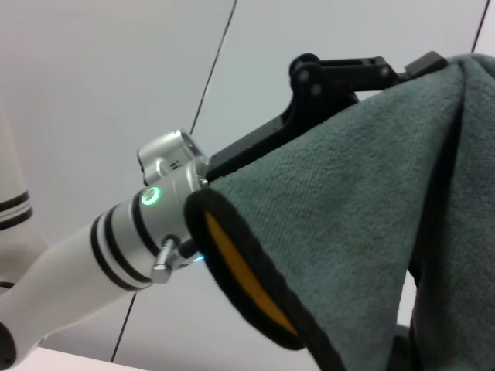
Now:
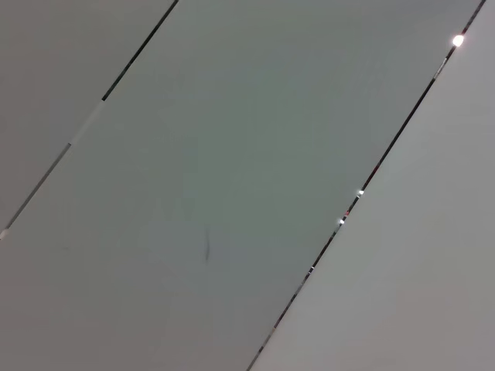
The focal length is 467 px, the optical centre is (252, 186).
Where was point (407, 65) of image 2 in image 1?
out of view
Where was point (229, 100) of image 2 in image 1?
out of view
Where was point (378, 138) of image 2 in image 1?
out of view
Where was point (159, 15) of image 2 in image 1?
out of view
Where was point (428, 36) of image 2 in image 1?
out of view
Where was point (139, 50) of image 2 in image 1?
out of view
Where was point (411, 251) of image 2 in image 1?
out of view
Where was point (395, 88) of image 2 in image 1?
out of view
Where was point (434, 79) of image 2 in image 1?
out of view
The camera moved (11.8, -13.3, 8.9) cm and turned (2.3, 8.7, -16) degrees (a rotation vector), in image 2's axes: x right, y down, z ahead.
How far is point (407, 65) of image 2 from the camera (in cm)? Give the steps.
Match in image 1: out of view, so can't triangulate
Depth ≈ 73.6 cm
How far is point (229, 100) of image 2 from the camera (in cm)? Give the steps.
Match in image 1: out of view, so can't triangulate
Depth ≈ 61.4 cm
